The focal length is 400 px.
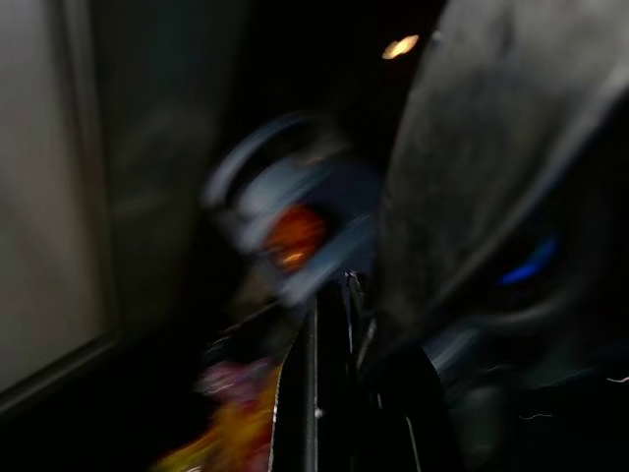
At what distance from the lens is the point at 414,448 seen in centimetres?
6.5

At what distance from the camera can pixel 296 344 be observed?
0.08 m

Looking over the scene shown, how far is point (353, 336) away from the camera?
0.08 m

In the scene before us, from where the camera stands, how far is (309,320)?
8.7cm

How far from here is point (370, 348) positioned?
76 millimetres

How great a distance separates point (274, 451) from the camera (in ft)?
0.22

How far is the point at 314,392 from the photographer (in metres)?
0.07
